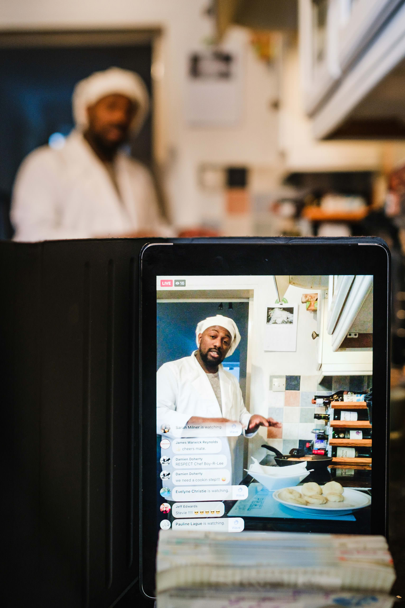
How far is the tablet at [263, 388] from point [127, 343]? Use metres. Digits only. 0.105
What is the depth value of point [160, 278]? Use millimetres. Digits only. 461
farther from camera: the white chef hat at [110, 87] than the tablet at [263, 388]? yes
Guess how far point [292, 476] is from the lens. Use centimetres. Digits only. 45.9
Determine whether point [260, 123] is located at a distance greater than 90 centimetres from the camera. yes
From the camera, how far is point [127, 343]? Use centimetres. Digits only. 47.9
